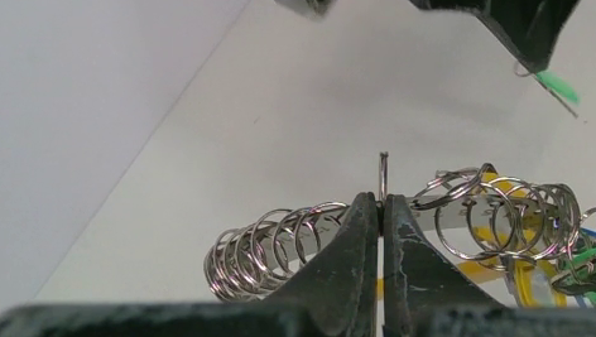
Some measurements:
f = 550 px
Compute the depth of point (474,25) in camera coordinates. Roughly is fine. Roughly 0.51 metres
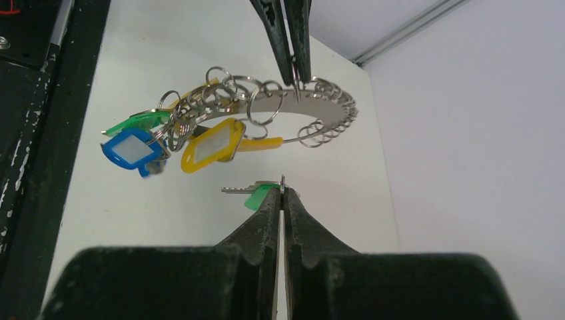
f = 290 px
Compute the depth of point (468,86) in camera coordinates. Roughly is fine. Roughly 0.68 metres
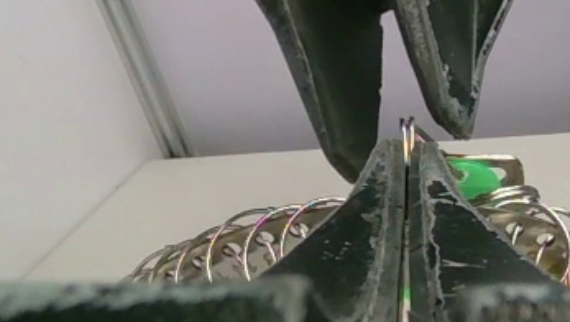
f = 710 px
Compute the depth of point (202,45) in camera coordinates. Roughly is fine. Roughly 0.98 metres
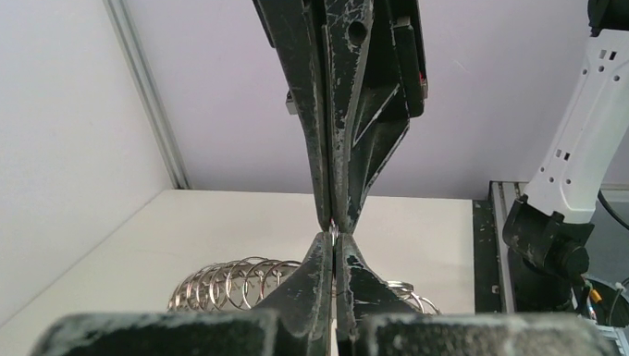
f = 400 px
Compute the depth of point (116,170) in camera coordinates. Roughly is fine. Roughly 0.85 metres
